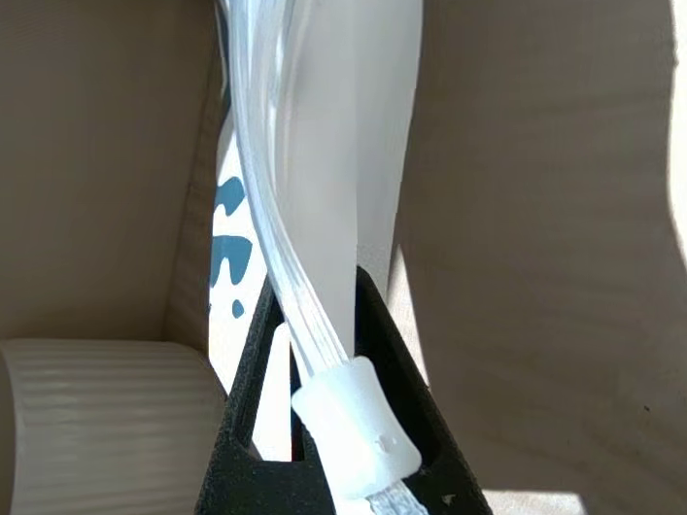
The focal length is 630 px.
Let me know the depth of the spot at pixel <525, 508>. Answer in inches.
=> 6.9 inches
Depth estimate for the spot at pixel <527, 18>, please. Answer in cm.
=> 19.0 centimeters
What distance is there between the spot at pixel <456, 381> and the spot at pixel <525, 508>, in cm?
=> 3.9 centimeters
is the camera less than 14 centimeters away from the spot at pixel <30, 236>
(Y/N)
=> N
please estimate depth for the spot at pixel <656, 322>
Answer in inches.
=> 6.2 inches
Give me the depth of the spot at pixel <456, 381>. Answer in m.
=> 0.194 meters
